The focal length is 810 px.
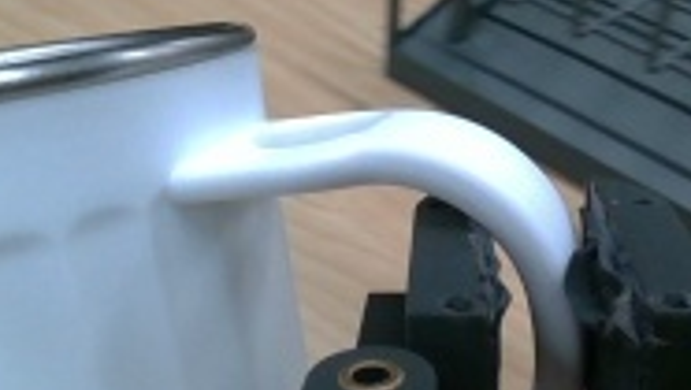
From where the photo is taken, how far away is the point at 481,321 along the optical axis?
0.076 m

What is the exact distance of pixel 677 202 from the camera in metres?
0.234

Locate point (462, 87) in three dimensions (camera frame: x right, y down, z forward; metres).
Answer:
(0.042, -0.038, 0.282)

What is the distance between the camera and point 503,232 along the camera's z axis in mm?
91

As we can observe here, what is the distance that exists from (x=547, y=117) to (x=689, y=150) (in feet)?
0.156

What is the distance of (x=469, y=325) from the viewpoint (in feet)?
0.250

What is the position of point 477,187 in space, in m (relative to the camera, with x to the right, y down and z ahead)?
(0.015, -0.001, 0.091)

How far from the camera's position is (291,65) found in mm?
318

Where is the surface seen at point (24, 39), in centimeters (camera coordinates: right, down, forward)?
(-12.2, -6.1, 33.5)

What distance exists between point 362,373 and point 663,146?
0.667 ft

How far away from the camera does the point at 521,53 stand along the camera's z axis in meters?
0.285

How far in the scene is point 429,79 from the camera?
0.293 m

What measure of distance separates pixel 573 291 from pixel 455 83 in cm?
20.2

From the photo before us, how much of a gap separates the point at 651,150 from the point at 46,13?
0.811ft

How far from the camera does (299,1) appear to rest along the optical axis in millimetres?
360

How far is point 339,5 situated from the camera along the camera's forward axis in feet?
1.168
